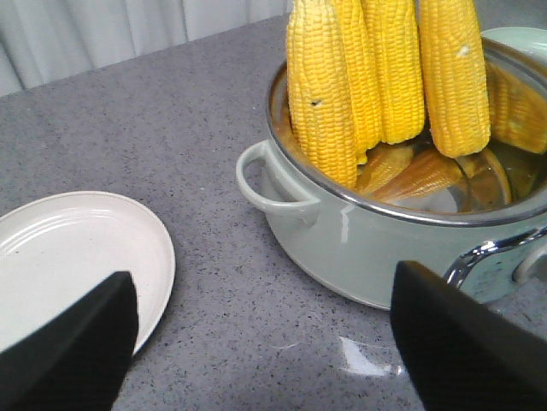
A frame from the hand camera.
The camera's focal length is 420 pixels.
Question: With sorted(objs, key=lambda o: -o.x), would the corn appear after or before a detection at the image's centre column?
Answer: before

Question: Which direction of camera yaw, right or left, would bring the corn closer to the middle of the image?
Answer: right

